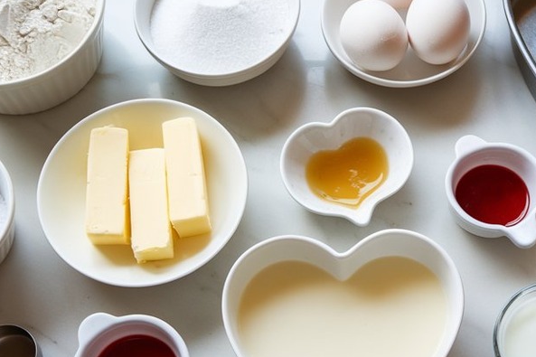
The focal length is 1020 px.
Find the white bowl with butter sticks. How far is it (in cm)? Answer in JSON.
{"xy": [140, 136], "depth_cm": 74.4}
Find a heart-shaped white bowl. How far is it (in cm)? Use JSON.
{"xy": [345, 329], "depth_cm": 68.7}
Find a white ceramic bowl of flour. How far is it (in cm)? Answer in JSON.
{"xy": [17, 85], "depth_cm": 71.8}
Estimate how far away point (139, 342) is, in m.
0.68
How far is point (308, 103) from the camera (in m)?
0.78
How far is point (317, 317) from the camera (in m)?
0.69
